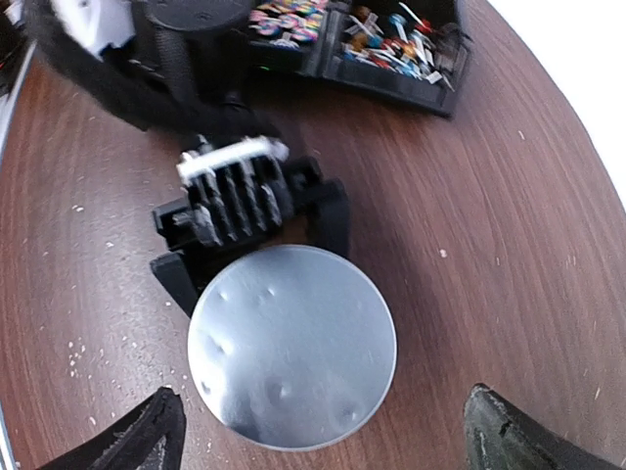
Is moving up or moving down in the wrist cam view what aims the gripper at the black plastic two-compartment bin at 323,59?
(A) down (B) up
(B) up
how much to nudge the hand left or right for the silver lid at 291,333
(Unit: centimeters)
1.2 centimeters left
